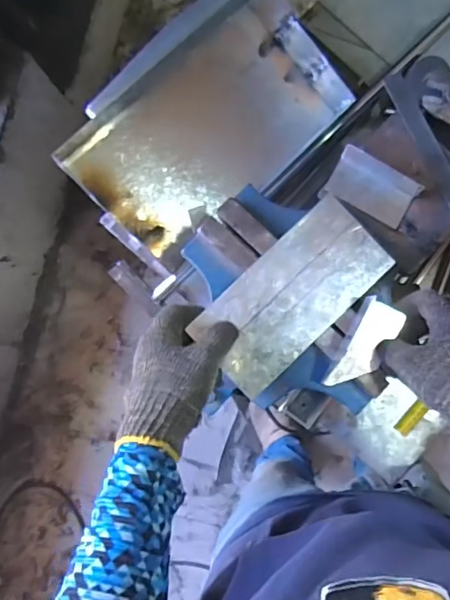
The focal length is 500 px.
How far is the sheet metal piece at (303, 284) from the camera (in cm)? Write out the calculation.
Edges: (222, 367), (365, 229)
Real size ≈ 20.6 cm
Size in the image = √((365 - 222)² + (367 - 229)²) = 199 px
Depth = focal length × real size / size in the image = 500 × 20.6 / 199 = 51.8 cm
